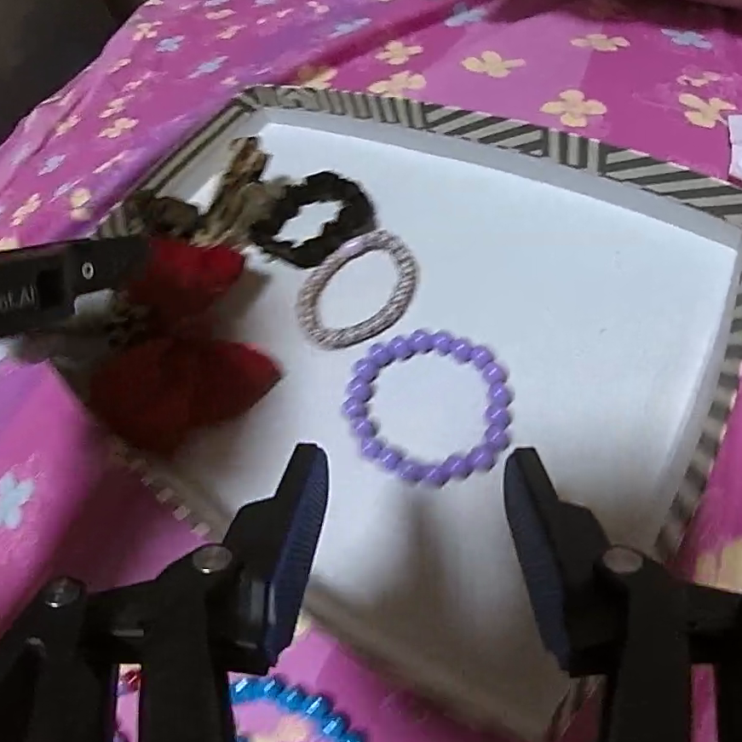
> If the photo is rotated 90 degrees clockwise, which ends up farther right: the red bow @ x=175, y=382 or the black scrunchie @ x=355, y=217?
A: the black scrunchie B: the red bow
A
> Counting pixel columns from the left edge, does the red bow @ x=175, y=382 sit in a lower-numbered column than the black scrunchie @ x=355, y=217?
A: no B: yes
B
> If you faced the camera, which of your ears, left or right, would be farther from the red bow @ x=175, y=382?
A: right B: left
B
